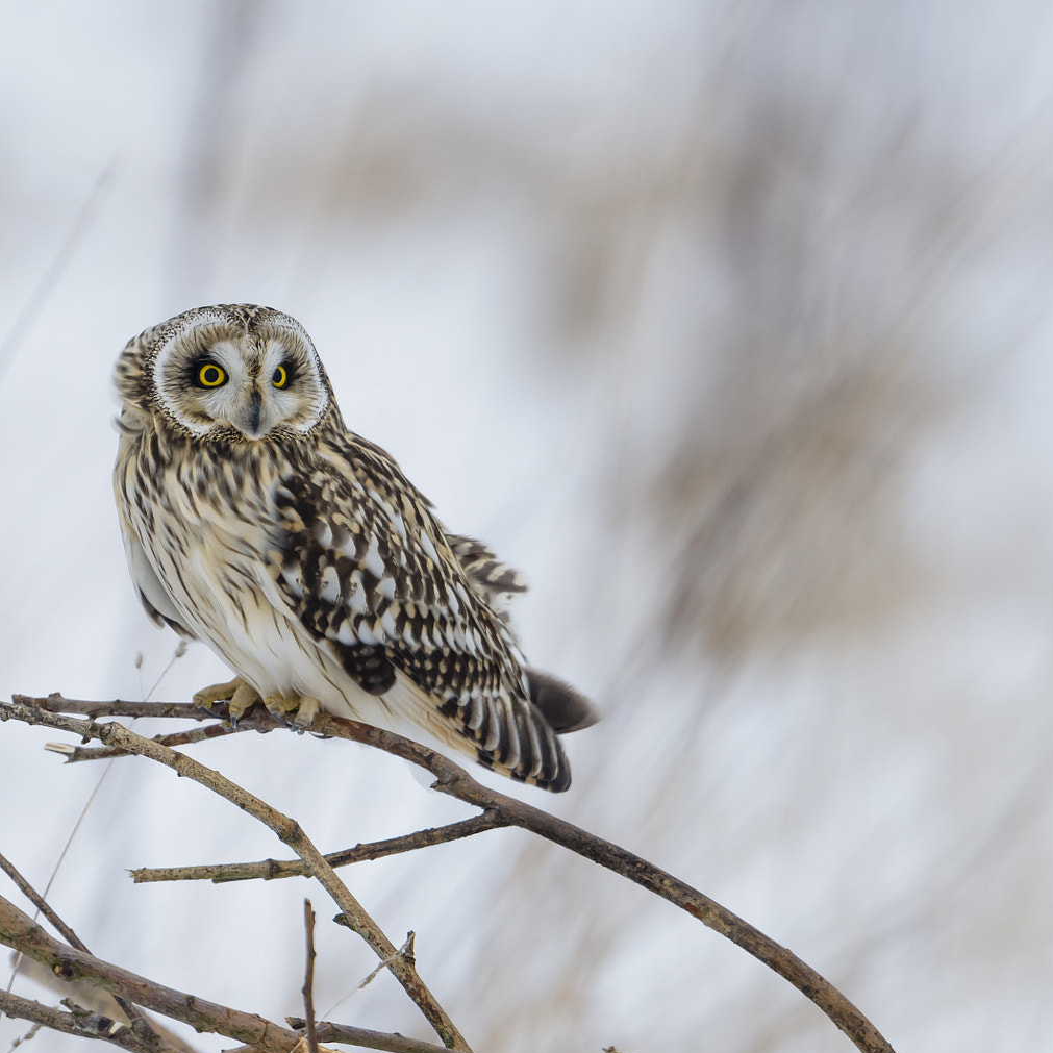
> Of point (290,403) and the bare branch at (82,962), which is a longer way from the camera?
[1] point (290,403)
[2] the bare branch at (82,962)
1
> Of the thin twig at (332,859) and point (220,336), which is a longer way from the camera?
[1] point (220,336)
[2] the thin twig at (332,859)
1
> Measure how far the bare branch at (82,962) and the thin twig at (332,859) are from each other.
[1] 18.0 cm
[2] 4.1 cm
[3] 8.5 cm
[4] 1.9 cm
1
